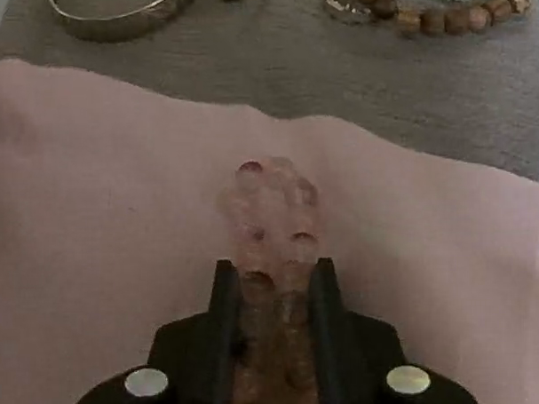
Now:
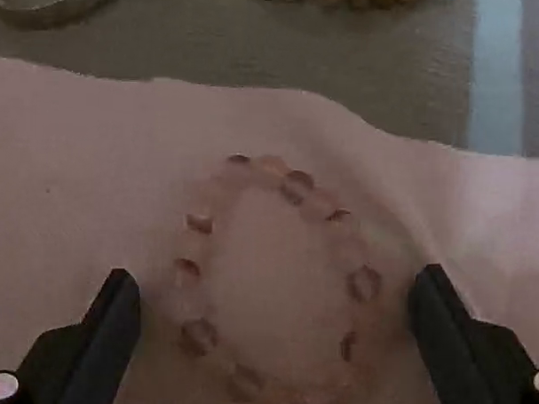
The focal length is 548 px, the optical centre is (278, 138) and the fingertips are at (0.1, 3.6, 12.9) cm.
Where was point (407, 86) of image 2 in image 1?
[483, 117]
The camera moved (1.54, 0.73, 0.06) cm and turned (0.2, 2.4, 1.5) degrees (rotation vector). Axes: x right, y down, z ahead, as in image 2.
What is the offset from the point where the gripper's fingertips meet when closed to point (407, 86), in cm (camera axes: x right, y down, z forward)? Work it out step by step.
Match in image 1: (483, 117)
Lens distortion: too large to triangulate
Depth: about 14.9 cm
Right of the camera = (x - centre x) * depth / focal length = (407 - 278) * 14.9 / 548 = 3.5 cm
Down from the camera = (y - centre y) * depth / focal length = (86 - 138) * 14.9 / 548 = -1.4 cm
From the fingertips = (right, down, depth) - fingertips = (3.5, -1.4, 14.9) - (0.1, 3.6, 12.9) = (3.4, -5.0, 2.0) cm
Between the fingers? no
